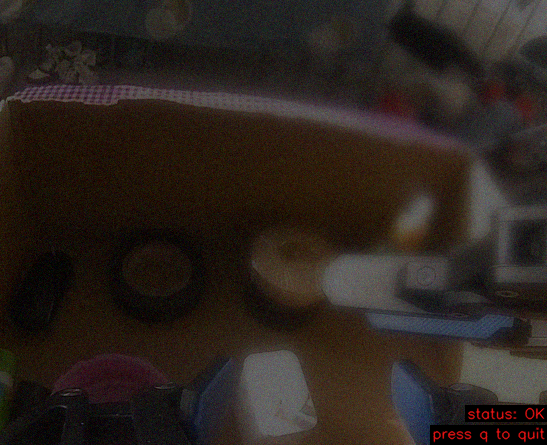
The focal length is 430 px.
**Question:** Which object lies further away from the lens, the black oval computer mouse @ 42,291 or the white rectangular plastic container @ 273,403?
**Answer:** The black oval computer mouse

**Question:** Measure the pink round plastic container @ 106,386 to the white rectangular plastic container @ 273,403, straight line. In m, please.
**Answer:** 0.087 m

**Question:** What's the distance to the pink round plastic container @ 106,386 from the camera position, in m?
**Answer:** 0.196 m

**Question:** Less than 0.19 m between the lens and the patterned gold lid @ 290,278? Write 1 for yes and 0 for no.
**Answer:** 0

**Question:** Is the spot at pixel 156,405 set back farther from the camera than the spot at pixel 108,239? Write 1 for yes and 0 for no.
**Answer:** 0

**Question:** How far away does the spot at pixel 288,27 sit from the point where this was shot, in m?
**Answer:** 1.351 m

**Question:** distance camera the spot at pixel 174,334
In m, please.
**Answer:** 0.241 m

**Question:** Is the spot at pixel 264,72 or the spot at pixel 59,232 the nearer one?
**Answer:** The spot at pixel 59,232

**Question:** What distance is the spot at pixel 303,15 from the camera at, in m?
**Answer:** 1.321 m

